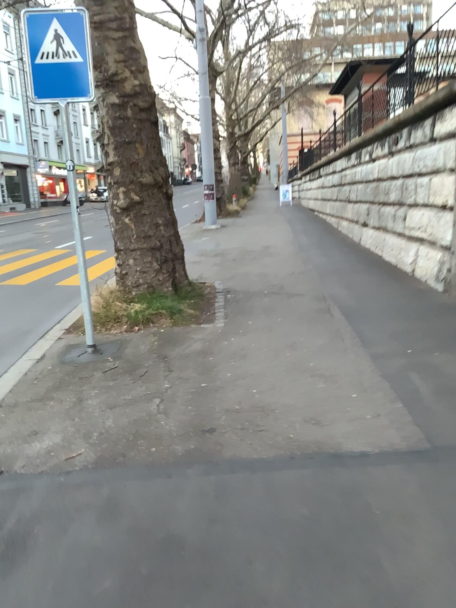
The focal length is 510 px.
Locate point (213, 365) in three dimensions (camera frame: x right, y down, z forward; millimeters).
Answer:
(-111, 573, 4234)

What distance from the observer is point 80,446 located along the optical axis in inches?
121

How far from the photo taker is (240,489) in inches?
98.3

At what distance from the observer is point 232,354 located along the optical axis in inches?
176

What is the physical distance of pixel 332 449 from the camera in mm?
2789

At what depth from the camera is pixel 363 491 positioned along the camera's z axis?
2.38 meters

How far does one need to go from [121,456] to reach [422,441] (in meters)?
1.70

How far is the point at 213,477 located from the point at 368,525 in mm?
818

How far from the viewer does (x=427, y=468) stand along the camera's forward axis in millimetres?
2537

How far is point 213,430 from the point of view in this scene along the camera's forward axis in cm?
314

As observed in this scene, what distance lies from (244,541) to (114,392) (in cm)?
197

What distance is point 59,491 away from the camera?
2.62 m

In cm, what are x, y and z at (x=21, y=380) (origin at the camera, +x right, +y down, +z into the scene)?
(-172, 69, 423)

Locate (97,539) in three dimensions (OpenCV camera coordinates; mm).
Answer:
(-566, 1056, 2211)

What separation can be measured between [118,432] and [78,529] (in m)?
0.94

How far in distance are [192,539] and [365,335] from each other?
2885mm

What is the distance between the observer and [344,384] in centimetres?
361

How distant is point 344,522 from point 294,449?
2.20ft
